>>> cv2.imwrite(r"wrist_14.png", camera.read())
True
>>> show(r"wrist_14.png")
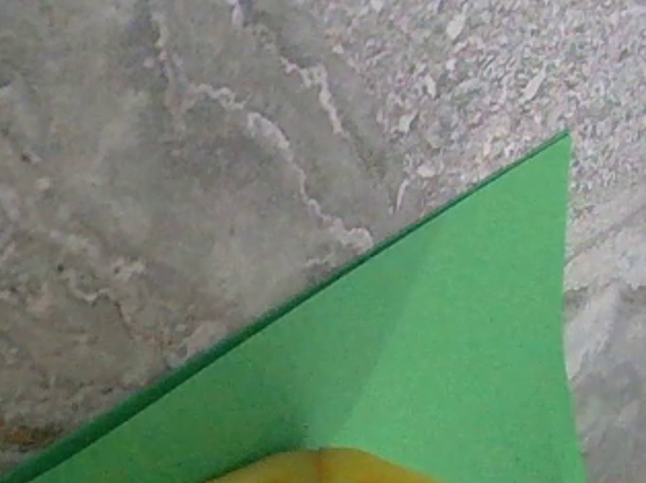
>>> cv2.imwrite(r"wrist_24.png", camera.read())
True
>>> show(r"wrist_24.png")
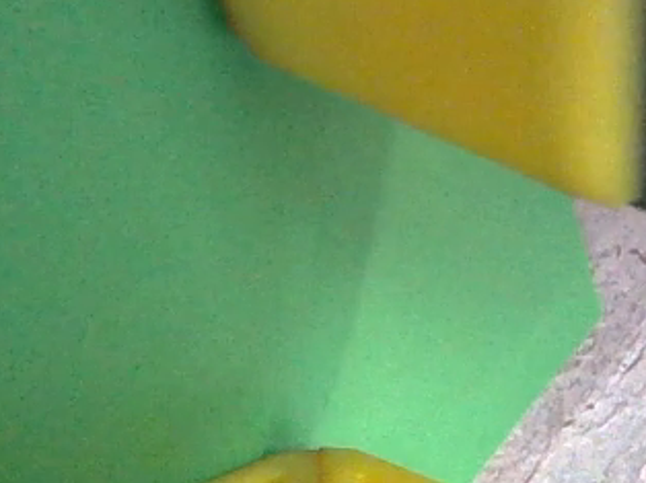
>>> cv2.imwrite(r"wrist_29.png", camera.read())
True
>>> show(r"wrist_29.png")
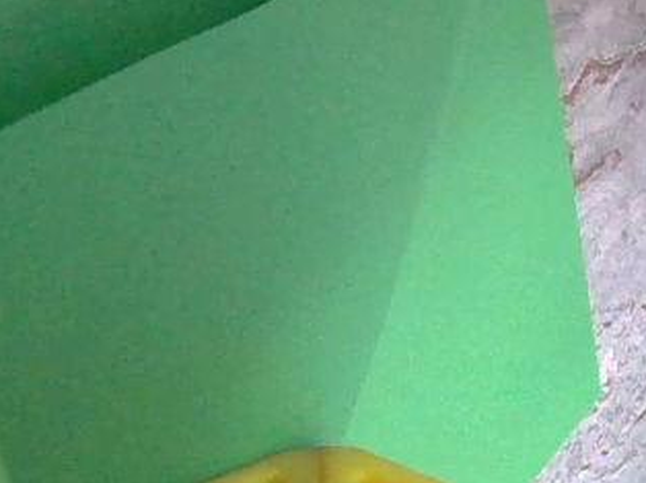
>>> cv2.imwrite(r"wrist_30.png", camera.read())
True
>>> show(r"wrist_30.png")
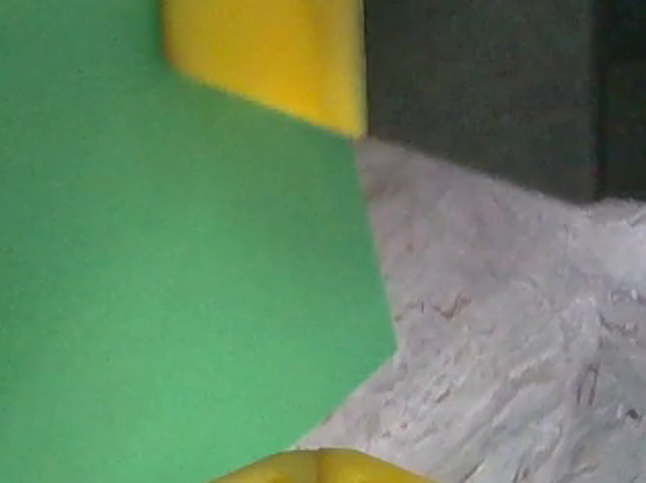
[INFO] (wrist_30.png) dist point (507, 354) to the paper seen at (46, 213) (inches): 5.7
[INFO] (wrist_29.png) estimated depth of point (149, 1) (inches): 2.8
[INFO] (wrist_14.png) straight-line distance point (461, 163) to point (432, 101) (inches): 0.5
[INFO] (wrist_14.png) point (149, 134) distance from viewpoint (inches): 2.6
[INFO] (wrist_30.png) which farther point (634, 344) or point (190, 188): point (634, 344)
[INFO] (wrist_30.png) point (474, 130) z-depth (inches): 4.3
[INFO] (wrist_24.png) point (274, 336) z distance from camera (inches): 3.5
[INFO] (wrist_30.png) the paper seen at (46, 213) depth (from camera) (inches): 4.7
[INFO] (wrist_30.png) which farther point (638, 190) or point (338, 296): point (338, 296)
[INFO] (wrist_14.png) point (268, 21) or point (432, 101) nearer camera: point (268, 21)
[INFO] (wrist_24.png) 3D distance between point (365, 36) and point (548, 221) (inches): 2.8
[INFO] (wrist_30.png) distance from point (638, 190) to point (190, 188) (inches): 2.8
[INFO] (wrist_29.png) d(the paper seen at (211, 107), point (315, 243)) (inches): 0.8
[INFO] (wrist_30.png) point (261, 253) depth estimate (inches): 6.0
